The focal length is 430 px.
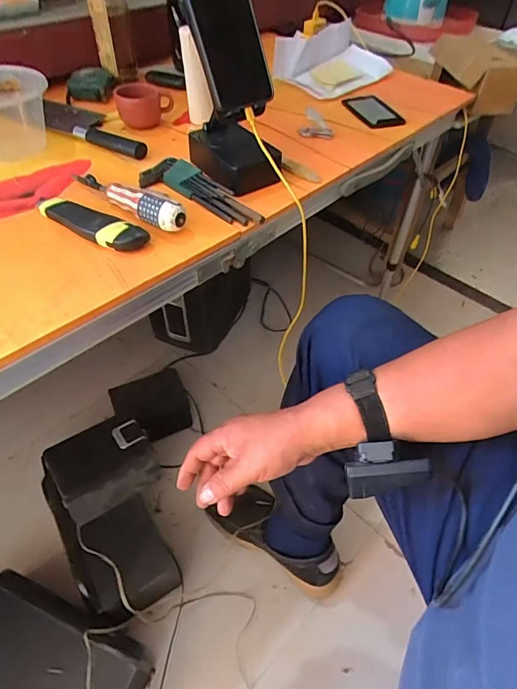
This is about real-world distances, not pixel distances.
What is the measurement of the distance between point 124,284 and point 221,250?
11.9 cm

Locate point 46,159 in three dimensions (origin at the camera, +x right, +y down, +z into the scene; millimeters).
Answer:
(-287, -250, 579)

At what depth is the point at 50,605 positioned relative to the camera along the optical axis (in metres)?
0.609

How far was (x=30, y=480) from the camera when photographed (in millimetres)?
820

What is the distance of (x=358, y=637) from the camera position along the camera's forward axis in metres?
0.676

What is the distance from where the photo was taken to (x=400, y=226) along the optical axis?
0.982 meters

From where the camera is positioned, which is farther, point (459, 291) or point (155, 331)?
point (459, 291)

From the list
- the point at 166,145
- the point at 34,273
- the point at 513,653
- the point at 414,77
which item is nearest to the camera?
the point at 513,653

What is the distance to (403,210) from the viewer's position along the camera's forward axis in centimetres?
92.8

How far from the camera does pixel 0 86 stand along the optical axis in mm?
518

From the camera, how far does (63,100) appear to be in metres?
0.689

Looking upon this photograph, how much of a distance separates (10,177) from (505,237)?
1470 millimetres

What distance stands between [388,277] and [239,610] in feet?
2.687

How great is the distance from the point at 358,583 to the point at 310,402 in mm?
473

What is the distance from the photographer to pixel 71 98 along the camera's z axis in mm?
708

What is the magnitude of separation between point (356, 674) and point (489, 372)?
57.3cm

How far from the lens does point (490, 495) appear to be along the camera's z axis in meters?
0.375

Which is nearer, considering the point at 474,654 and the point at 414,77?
the point at 474,654

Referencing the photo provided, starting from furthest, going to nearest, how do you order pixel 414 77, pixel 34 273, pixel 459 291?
1. pixel 459 291
2. pixel 414 77
3. pixel 34 273

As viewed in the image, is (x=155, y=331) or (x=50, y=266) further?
(x=155, y=331)

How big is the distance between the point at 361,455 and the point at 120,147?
1.674ft

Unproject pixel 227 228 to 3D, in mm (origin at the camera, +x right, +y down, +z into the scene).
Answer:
(-36, -136, 500)

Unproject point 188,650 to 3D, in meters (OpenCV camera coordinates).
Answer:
(-0.106, 0.466, 0.651)
